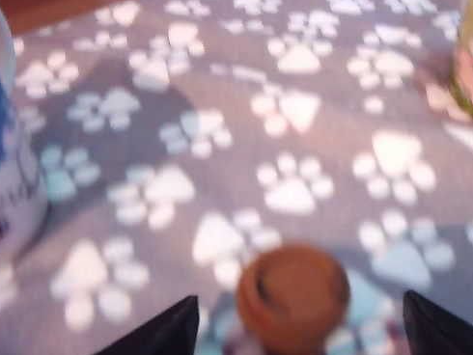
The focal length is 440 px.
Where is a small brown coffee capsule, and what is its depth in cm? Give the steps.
Position in the image: (292, 300)
Opposite edges: (259, 341), (326, 252)
Size in pixels = √((326 - 259)² + (341 - 252)²) = 111 px
True size ≈ 3.0 cm
Depth = focal length · true size / size in pixels = 440 · 3.0 / 111 = 11.9 cm
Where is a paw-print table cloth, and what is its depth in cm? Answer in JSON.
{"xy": [289, 109], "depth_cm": 19.5}
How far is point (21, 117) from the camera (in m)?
0.204
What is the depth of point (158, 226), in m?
0.161
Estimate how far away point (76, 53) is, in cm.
23.4
